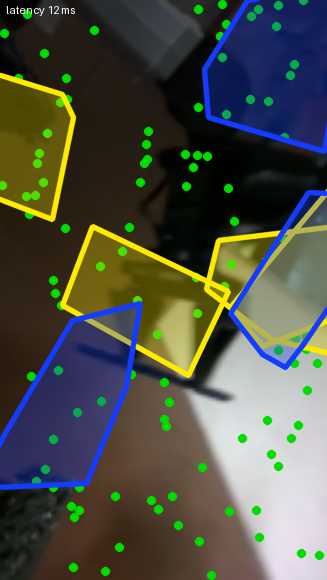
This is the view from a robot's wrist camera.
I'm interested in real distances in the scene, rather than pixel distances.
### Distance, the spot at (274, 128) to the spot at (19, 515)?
About 106.7cm.

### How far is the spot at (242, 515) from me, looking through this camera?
About 60.0cm.

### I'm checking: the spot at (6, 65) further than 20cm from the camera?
Nope.

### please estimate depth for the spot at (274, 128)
About 95.1cm.

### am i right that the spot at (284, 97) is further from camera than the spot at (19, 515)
Yep.

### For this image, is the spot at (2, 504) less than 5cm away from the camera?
Nope.

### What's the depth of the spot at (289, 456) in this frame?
About 59.8cm.

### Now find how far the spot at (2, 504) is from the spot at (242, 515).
About 64.9cm.

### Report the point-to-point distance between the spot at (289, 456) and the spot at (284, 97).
About 88.1cm.

